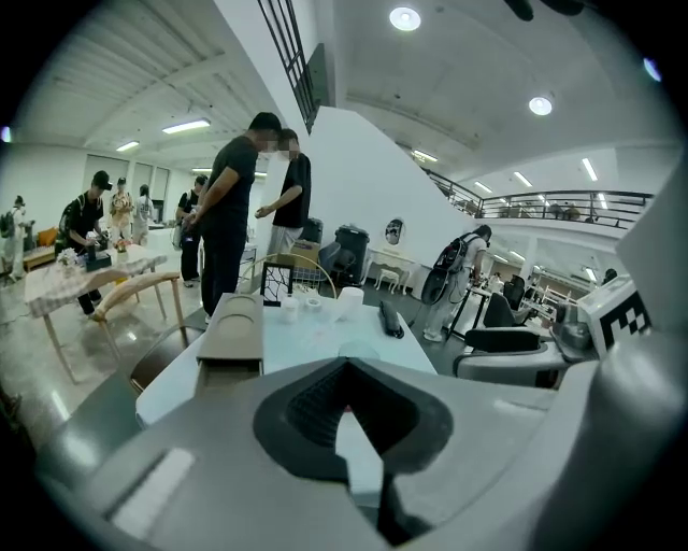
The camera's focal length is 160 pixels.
**Does the desk at (305, 336) or the spot at (232, 329) sit farther from the camera?**
The desk

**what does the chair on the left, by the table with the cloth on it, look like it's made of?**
its curved frame looks like it's made of light wood.

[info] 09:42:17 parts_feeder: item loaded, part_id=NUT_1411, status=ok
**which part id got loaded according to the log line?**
the part id in the log line is NUT_1411.

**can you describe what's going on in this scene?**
it's a wide fisheye view of a big indoor space with white walls, ceiling lights and a railed upper level. several people are standing around tables, with two close together near the middle and one wearing a backpack over on the right. part of the gripper fills the bottom of the view, with a table holding some small items just beyond it.

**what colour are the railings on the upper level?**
black

**Of pixel (350, 135) and pixel (443, 230), which lies nearer to the camera?**
Pixel (350, 135)

**Less than 20 cm between the lens and pixel (358, 297)?**
Nope

**Using depth, how far is the spot at (232, 329) from the desk at (305, 336)? A rough figure will do.**
20 cm

